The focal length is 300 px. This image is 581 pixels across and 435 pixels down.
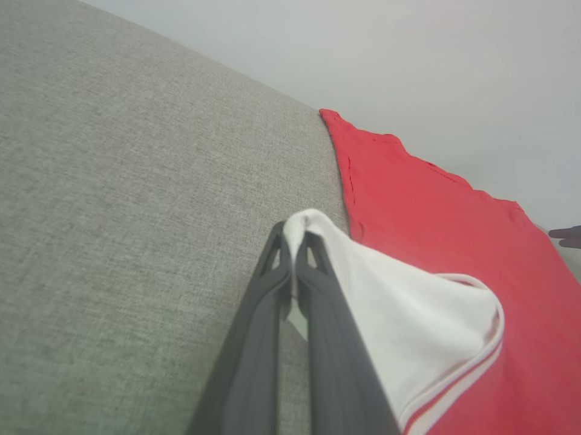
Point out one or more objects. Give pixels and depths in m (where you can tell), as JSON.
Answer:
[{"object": "white cloth", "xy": [406, 319]}, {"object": "garment", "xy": [466, 241], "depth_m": 0.272}]

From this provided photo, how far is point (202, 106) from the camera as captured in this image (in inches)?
9.46

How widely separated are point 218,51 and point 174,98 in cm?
30.3

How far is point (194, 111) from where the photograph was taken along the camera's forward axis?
0.23 metres

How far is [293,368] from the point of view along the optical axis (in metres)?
0.14

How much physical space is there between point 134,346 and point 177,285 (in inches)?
1.13

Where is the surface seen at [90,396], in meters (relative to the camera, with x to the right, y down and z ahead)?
(-0.067, 0.060, 0.101)

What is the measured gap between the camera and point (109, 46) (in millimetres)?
248

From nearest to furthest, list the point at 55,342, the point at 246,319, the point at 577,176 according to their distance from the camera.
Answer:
1. the point at 246,319
2. the point at 55,342
3. the point at 577,176

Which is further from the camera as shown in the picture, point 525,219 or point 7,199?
point 525,219

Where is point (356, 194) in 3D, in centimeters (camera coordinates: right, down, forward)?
(5.3, -1.9, 23.5)

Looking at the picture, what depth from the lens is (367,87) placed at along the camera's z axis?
0.50 meters

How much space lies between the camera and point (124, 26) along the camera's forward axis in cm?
29.8

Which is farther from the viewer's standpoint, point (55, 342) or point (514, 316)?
point (514, 316)

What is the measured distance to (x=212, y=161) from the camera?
0.20m

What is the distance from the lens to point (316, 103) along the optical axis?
52.0 centimetres

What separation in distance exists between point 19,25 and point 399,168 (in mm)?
363

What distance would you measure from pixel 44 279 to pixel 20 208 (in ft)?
0.12
